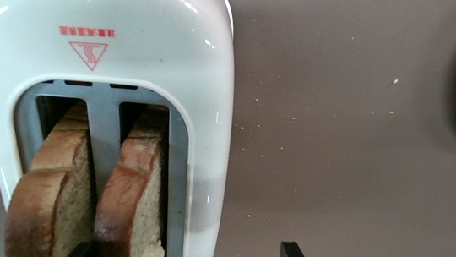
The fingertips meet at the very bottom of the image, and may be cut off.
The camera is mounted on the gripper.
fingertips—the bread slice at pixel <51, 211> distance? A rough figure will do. 7 cm
